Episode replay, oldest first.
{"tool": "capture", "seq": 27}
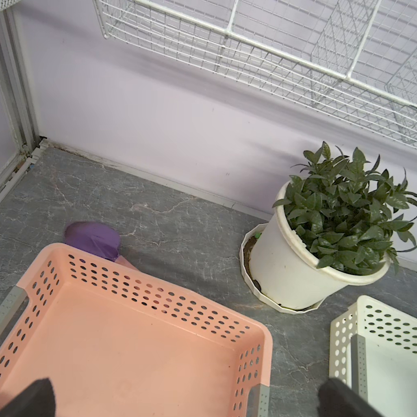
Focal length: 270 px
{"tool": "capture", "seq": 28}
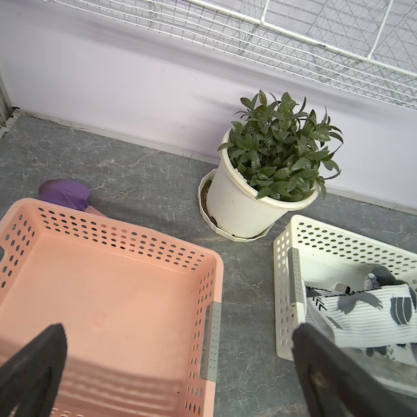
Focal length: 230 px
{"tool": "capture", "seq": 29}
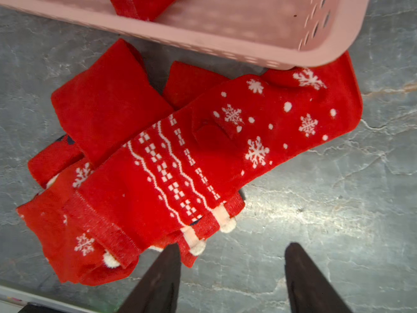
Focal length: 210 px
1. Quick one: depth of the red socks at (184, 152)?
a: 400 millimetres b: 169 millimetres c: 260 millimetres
b
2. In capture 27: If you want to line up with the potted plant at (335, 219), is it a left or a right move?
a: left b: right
b
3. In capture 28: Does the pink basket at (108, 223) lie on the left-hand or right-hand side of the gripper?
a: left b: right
a
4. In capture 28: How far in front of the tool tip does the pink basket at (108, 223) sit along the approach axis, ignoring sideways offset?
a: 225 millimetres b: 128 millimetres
a
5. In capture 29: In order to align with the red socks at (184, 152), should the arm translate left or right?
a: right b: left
b
